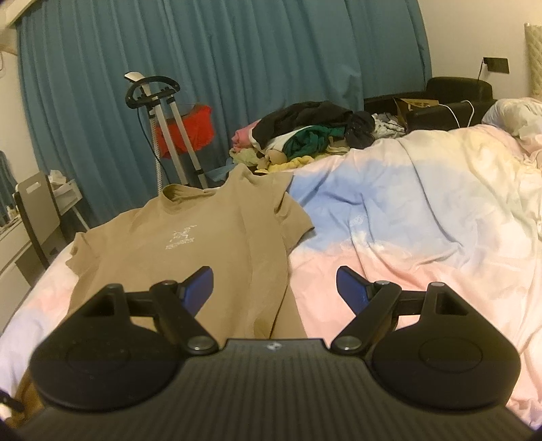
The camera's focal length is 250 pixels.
The depth at the spot at pixel [200, 17] is 120.1 centimeters.
Between the spot at pixel [225, 226] and the spot at pixel [193, 29], the one more in the foreground is the spot at pixel [225, 226].
The distance of the spot at pixel [224, 249] from the spot at pixel [193, 29] is about 153.9 centimeters.
The depth of the spot at pixel [310, 191] is 49.5 centimeters.
The spot at pixel [225, 226] lies at a distance from the spot at pixel [200, 17] of about 150.2 centimeters.
The photo places the spot at pixel [276, 52] at a depth of 137.0 centimeters.
As for the spot at pixel [224, 249] and the spot at pixel [214, 212], the farther away is the spot at pixel [214, 212].
A string stretched from the spot at pixel [214, 212] to the spot at pixel [310, 191] would measure 19.3 centimeters.
